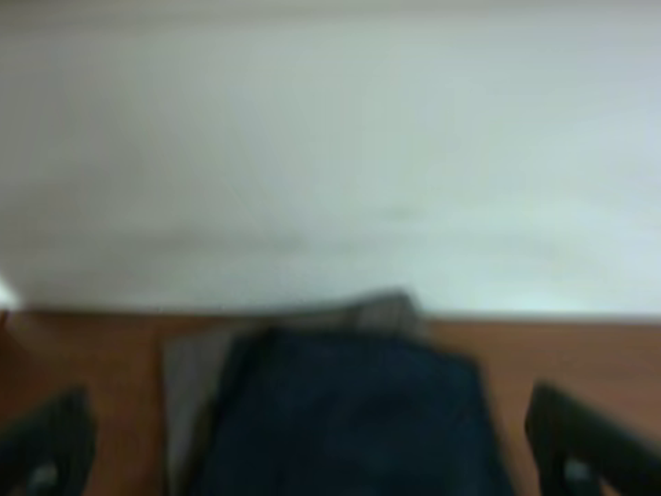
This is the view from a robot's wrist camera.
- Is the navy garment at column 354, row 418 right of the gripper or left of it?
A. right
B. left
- A. right
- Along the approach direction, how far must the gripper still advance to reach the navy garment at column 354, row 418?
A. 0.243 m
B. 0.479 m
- A. 0.243 m
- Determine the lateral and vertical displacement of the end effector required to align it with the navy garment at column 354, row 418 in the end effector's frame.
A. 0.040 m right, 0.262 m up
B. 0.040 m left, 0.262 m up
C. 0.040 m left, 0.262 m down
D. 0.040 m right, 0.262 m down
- D. 0.040 m right, 0.262 m down
